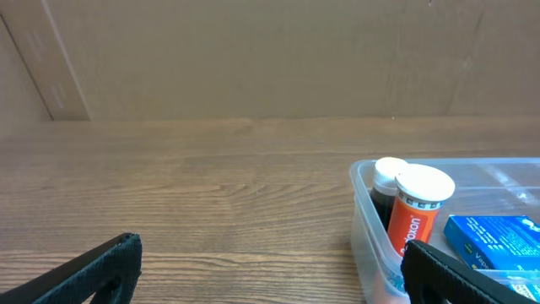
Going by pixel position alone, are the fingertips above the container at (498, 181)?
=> No.
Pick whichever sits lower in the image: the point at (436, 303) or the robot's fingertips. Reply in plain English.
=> In the image, the point at (436, 303) appears lower than the robot's fingertips.
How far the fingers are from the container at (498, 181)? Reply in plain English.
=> The gap is 0.295 meters.
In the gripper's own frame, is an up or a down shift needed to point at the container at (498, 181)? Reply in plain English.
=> Go down.
